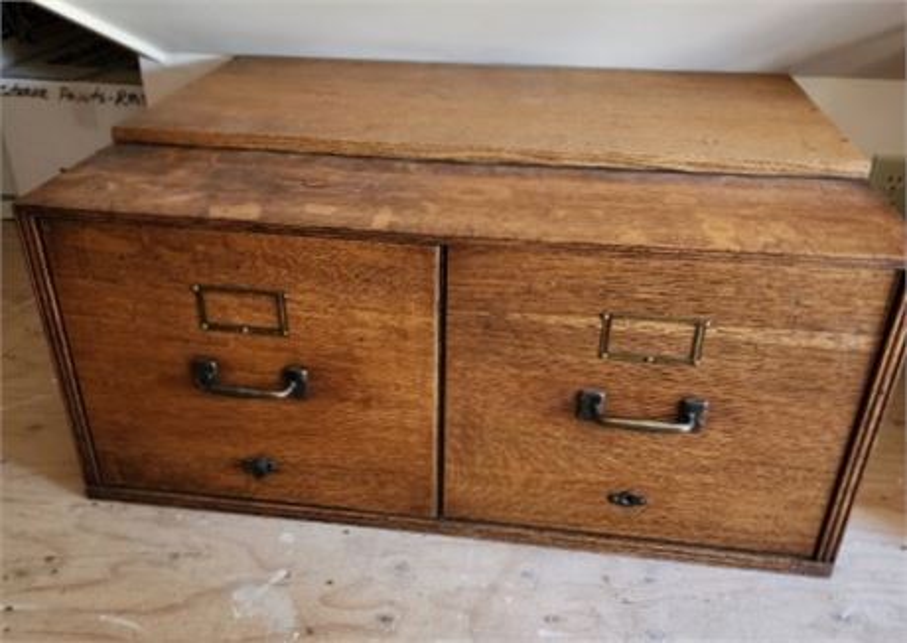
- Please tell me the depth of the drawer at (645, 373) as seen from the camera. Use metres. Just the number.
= 1.19
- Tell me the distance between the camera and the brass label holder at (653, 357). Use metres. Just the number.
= 1.18
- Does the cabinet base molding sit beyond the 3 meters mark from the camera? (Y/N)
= N
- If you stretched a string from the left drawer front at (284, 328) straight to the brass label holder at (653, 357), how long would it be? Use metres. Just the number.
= 0.34
